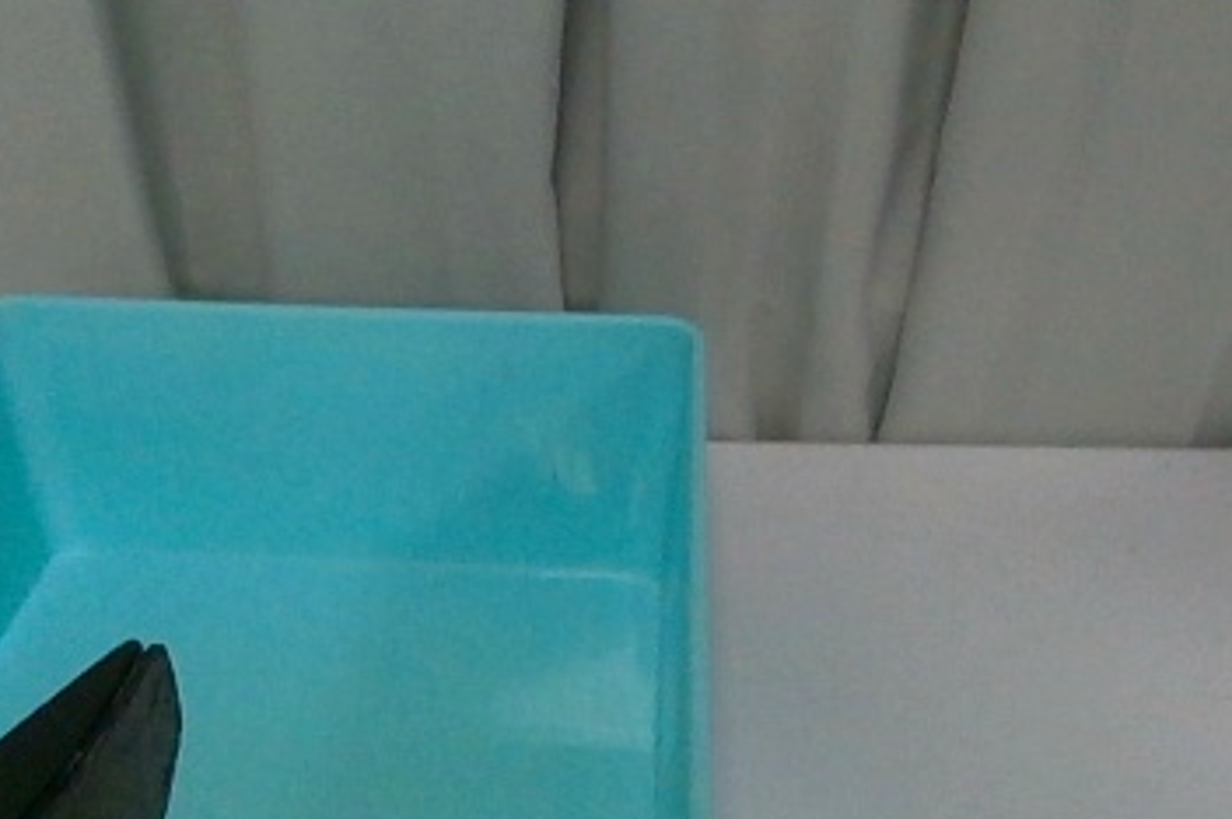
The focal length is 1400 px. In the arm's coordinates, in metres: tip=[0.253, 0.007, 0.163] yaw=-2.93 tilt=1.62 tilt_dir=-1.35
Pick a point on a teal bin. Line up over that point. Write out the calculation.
Teal bin: pixel (344, 656)
Going straight down, the gripper lands: below the image
Offset right in the image ≈ -0.086 m
Offset up in the image ≈ 0.284 m
Image right, in the arm's axes = (cos(yaw), sin(yaw)) = (cos(-2.93), sin(-2.93)) = (-0.978, -0.210)
Image up, in the arm's axes = (-sin(yaw), cos(yaw)) = (0.210, -0.978)
Move = offset right × image right + offset up × image up = -0.086 × (-0.978, -0.210) + 0.284 × (0.210, -0.978) = (0.144, -0.260) m
Goal = tip + move = (0.253, 0.007) + (0.144, -0.260) = (0.397, -0.253) m
Length of the move = √(0.144² + (-0.260)²) = 0.297 m
Already lined up (within 0.02 m)? 0.297 ≥ 0.02, so no
